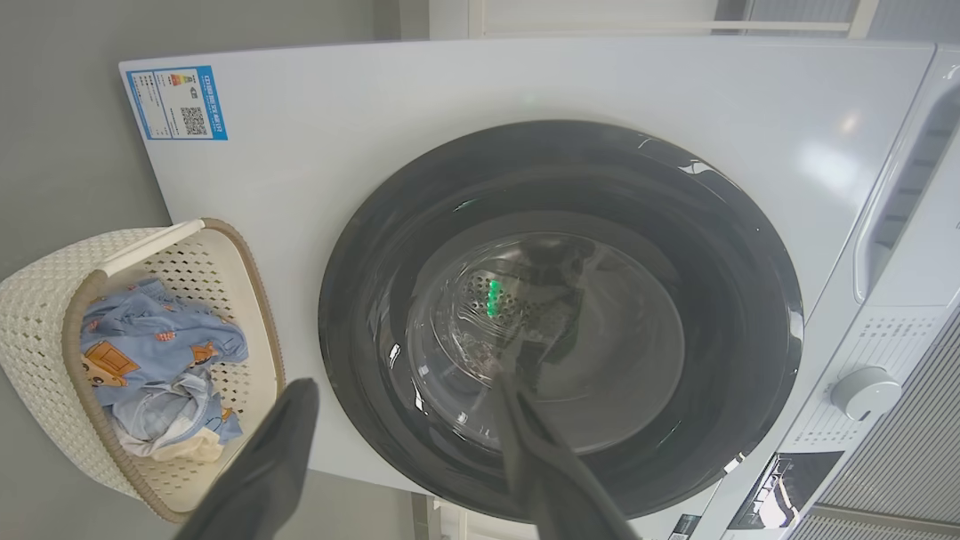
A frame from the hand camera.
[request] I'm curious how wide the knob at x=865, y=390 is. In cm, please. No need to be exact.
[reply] ~5 centimetres
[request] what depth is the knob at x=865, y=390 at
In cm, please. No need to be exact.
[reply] ~38 centimetres
